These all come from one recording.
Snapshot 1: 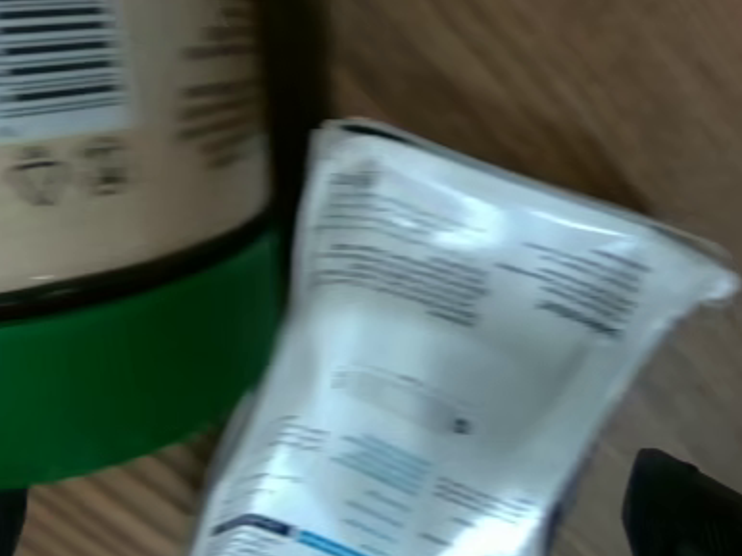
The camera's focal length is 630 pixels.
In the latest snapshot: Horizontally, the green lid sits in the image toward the left.
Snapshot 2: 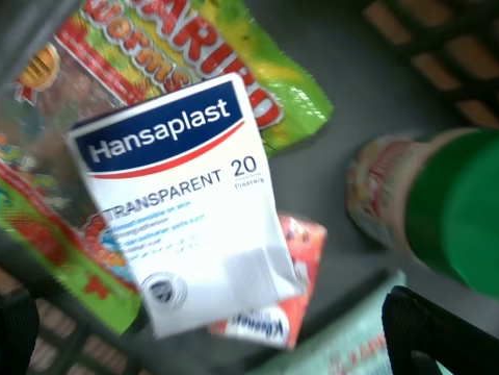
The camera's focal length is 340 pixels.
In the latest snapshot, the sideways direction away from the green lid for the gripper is left.
